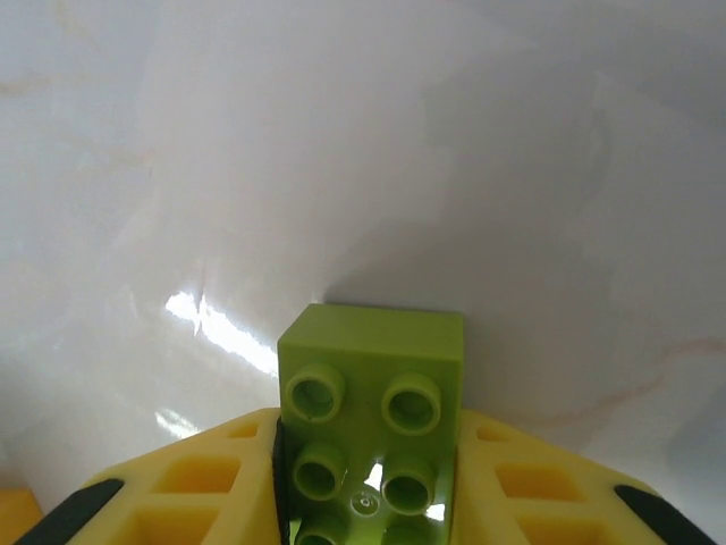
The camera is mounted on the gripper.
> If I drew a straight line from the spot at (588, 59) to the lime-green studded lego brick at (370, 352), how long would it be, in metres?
Straight line: 0.058 metres.
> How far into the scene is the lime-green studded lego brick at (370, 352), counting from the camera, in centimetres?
7.3 centimetres, roughly.
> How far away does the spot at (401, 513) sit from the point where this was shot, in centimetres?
8.0 centimetres or so.
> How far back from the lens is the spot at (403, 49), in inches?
The spot at (403, 49) sits about 3.0 inches away.
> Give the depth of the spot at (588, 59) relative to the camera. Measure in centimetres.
It's about 6.9 centimetres away.
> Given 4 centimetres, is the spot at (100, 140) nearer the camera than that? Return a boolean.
False
